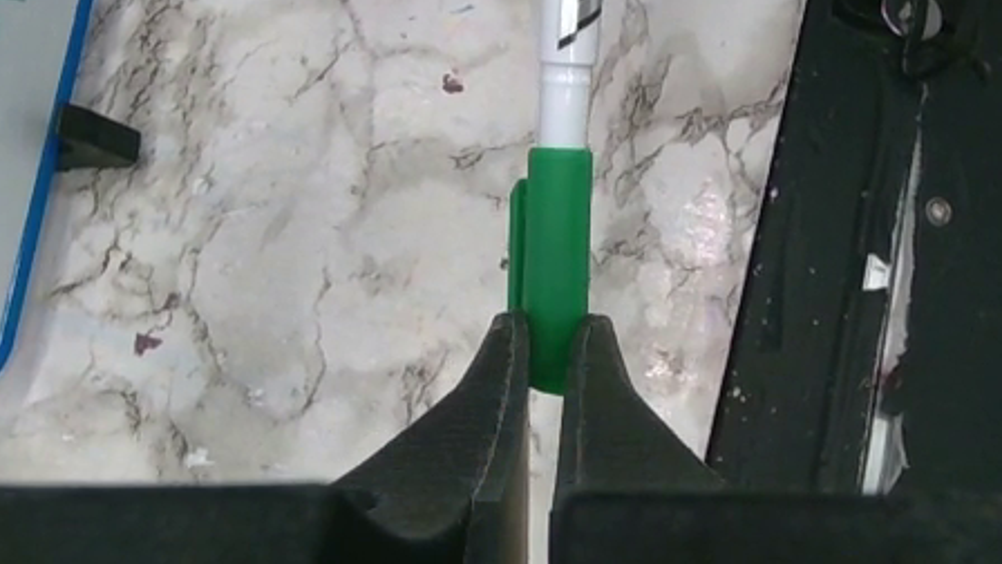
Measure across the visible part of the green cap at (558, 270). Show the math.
True size ≈ 1.4 cm
Endpoints: (508, 269), (589, 271)
Size in pixels = √((589 − 508)² + (271 − 269)²) = 81 px
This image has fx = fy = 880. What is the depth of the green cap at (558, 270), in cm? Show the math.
Distance = focal length × true size ÷ size in pixels = 880 × 1.4 ÷ 81 = 15.2 cm
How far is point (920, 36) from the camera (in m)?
0.400
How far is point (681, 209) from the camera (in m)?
0.367
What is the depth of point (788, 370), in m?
0.353
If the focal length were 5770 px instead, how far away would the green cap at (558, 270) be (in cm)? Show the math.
Distance = focal length × true size ÷ size in pixels = 5770 × 1.4 ÷ 81 = 99.7 cm
